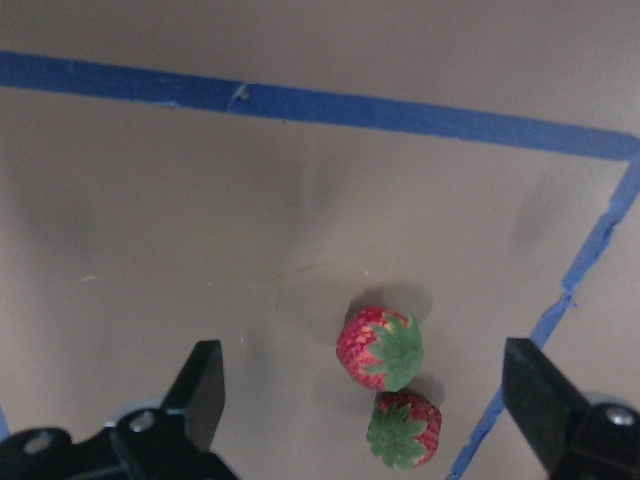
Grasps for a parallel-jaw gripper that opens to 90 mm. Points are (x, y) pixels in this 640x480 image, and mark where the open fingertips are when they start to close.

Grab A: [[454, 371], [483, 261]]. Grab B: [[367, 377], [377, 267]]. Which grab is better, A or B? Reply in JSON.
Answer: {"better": "B", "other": "misses"}

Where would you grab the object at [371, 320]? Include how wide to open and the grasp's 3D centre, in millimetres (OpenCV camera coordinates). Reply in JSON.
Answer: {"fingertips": [[296, 338], [451, 325]], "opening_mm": 62, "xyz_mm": [19, 37, 186]}

